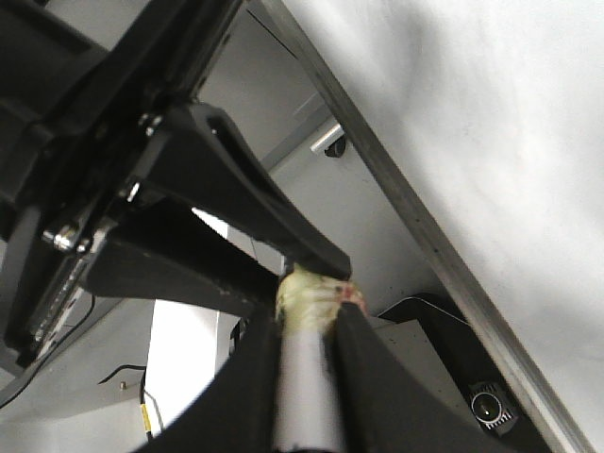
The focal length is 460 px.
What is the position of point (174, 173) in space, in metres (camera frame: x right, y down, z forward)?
(-0.033, -0.011, 0.114)

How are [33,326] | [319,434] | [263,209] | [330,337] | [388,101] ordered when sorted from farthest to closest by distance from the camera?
1. [388,101]
2. [33,326]
3. [263,209]
4. [330,337]
5. [319,434]

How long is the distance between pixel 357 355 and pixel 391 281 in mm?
1191

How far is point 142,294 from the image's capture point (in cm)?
14.8

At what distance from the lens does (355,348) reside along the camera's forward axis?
3.54 inches

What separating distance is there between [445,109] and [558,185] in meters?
0.063

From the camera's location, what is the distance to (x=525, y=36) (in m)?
0.153

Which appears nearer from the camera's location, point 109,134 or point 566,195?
point 109,134

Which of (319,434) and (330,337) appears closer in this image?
(319,434)

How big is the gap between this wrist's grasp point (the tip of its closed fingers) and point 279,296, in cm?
1.4

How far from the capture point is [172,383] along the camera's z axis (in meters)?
0.565

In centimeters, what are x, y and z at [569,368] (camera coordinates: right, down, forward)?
(9.9, 5.7, 17.5)

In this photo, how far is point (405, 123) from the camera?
0.778 feet

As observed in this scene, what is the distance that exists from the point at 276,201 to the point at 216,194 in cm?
1.8

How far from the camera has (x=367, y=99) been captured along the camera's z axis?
26.7cm

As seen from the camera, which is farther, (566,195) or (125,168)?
(566,195)

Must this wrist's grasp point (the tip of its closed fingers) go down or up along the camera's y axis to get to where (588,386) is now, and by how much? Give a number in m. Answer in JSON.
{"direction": "down", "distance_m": 0.030}

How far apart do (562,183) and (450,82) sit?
0.065 meters

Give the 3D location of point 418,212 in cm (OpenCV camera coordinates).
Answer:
(5.9, -0.2, 24.3)

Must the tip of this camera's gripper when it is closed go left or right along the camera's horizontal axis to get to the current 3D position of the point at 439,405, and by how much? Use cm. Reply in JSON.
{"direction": "right", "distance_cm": 2.0}

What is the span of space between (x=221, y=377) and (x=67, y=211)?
0.252 ft

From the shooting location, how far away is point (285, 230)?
12.2 centimetres

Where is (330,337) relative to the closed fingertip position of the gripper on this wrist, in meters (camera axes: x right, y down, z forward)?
(0.005, -0.006, -0.019)

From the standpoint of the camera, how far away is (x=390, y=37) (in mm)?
229

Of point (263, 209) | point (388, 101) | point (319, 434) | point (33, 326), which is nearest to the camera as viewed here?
point (319, 434)

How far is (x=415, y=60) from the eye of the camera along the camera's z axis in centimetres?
21.4

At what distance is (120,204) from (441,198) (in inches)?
5.83
